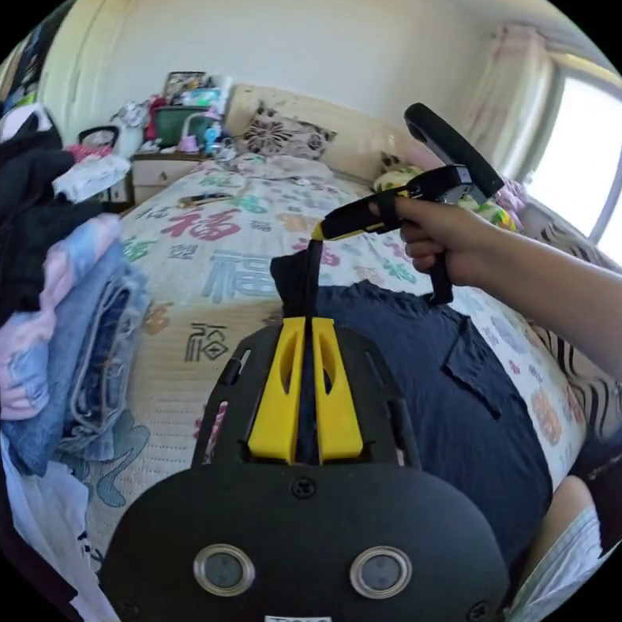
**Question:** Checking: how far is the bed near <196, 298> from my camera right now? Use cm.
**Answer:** The bed near <196, 298> sits about 31.5 centimeters away.

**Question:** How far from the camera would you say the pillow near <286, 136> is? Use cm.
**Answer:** Depth: 117.1 centimeters.

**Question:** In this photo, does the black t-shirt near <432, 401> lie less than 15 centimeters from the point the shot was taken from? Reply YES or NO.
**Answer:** NO

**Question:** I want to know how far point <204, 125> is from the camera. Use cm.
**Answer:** Depth: 103.6 centimeters.

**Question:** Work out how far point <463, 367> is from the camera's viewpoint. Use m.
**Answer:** Close to 0.352 meters.

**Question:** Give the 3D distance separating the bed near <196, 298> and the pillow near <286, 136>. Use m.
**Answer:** It's about 1.400 meters.

